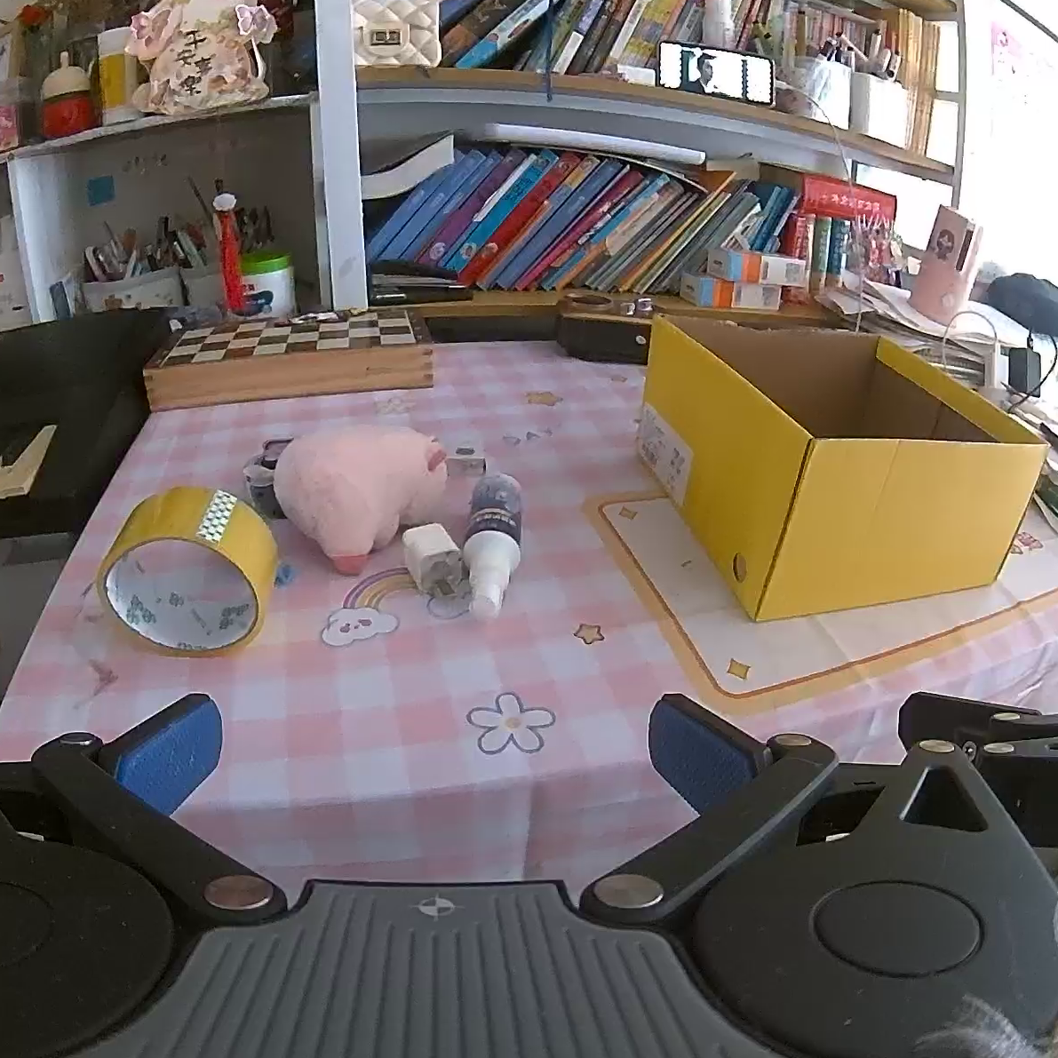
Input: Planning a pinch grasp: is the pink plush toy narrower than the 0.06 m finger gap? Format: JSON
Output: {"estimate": false}
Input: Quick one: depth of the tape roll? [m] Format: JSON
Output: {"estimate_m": 0.391}
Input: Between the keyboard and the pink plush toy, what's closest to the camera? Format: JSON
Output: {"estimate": "pink plush toy"}
